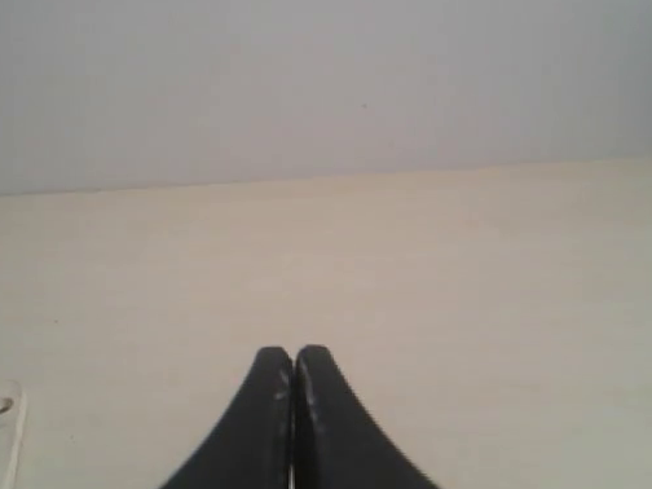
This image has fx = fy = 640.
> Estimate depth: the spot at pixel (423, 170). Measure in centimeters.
Approx. 69.6 cm.
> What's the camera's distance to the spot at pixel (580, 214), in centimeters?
Approx. 60.5 cm.
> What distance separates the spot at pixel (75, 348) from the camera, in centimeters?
Approx. 44.5 cm.
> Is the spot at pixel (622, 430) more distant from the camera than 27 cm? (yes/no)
Yes.
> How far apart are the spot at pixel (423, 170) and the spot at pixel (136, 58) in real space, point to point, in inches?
Approx. 12.6 in.
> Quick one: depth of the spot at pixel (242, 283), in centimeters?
Approx. 51.2 cm.
